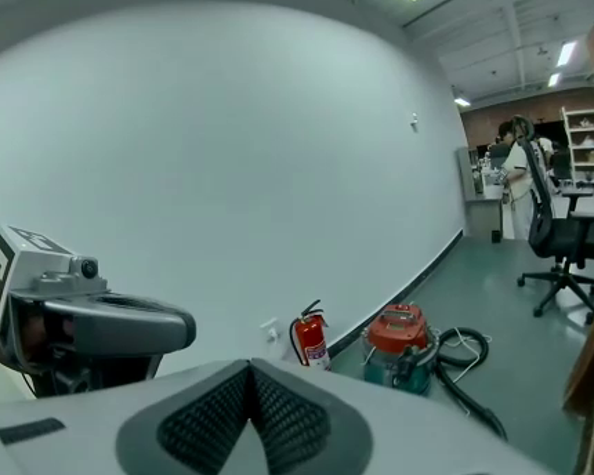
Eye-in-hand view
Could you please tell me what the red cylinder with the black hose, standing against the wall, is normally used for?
It is a fire extinguisher, which is normally used for putting out small fires.
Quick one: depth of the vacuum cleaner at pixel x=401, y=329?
Around 70.2 centimeters
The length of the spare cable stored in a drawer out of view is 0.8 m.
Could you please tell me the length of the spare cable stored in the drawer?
The spare cable is 0.8 m long.
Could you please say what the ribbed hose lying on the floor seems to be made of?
Flexible black plastic
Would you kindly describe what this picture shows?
A wide-angle indoor view shows a pale wall, a green floor with some equipment along the wall, and a work area in the background with an office chair and a person.
